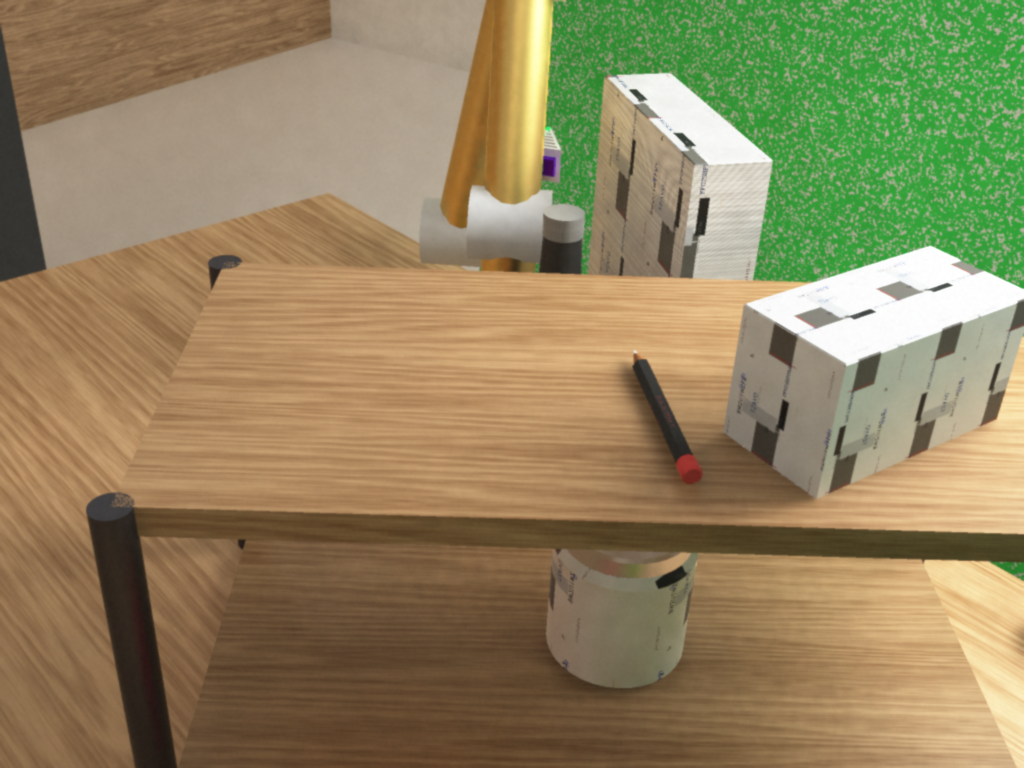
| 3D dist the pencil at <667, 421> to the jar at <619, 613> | 16 centimeters |
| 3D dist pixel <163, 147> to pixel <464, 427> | 348 centimeters |
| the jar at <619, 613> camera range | 70 centimeters |
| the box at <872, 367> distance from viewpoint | 53 centimeters |
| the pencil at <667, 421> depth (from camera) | 59 centimeters |
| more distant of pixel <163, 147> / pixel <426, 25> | Pixel <426, 25> |
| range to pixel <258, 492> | 55 centimeters |
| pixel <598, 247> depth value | 100 centimeters |
